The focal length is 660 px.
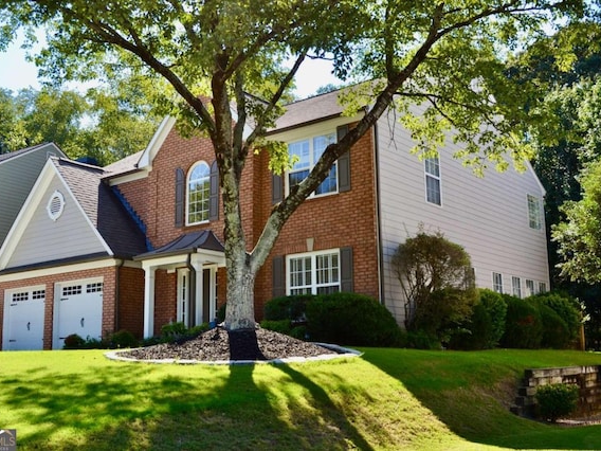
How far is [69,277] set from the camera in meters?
22.3

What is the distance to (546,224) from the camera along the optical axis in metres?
29.9

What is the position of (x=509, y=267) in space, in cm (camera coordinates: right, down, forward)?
(764, 153, 2434)

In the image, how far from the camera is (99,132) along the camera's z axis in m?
41.3

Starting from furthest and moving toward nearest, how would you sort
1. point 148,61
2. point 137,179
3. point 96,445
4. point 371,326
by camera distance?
1. point 137,179
2. point 371,326
3. point 148,61
4. point 96,445

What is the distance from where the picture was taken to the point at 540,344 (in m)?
21.8

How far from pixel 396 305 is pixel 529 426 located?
259 inches

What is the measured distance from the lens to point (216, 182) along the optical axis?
818 inches

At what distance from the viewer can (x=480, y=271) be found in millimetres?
22125

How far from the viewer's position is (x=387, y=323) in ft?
52.4

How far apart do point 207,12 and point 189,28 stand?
116 centimetres

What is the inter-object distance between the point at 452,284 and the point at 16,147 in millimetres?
37861

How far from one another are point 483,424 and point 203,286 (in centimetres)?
1173

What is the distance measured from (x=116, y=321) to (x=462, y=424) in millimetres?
13171

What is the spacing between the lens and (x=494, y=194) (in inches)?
962

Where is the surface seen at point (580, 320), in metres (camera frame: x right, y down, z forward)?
(9.88, 3.35, 23.55)

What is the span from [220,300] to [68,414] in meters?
12.4

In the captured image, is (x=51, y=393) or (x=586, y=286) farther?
(x=586, y=286)

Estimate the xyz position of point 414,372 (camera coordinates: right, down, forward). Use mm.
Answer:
(2030, 2616, 11850)

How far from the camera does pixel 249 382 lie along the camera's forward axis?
950cm

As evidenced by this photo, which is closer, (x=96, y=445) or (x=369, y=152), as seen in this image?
(x=96, y=445)

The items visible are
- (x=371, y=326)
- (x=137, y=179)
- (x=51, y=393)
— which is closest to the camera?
(x=51, y=393)
